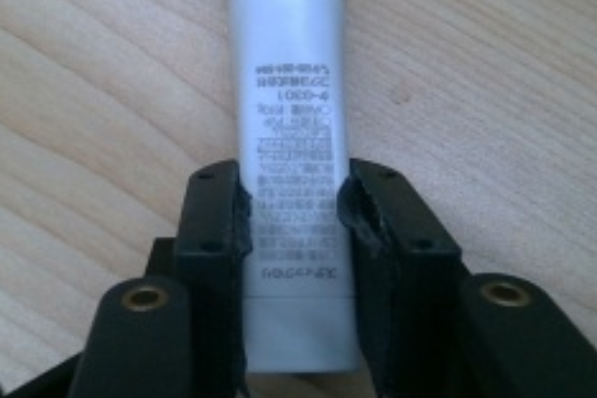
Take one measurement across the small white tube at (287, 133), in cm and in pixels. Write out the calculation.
Actual span ≈ 1.5 cm
Edge pixels: (240, 135), (342, 131)
Apparent span = sqrt((342 - 240)^2 + (135 - 131)^2) = 102 px
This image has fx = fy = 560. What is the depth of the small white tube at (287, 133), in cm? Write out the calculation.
Depth = focal length * actual span / apparent span = 560 * 1.5 / 102 = 8.2 cm
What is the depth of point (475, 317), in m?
0.062
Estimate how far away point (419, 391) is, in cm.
7.3
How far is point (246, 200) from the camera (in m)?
0.081
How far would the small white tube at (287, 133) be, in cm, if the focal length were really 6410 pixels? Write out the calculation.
Depth = focal length * actual span / apparent span = 6410 * 1.5 / 102 = 94.3 cm
